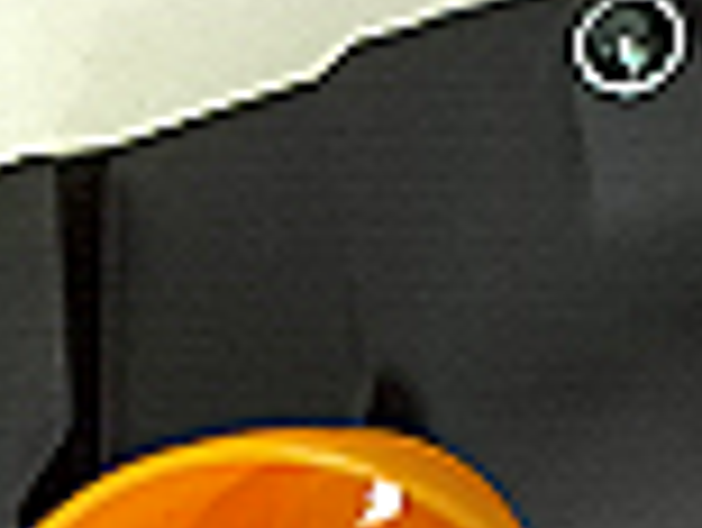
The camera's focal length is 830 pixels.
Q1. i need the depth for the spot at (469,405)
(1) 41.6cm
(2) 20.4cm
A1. (1) 41.6cm

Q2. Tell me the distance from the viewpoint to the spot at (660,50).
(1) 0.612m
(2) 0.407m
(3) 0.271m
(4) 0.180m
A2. (2) 0.407m

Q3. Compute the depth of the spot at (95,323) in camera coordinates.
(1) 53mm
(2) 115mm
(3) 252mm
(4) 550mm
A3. (4) 550mm

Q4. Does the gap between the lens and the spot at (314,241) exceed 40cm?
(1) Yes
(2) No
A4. (1) Yes

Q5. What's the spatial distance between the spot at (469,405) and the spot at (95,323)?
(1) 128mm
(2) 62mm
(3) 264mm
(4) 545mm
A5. (3) 264mm

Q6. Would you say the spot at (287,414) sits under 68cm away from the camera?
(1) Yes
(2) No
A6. (1) Yes

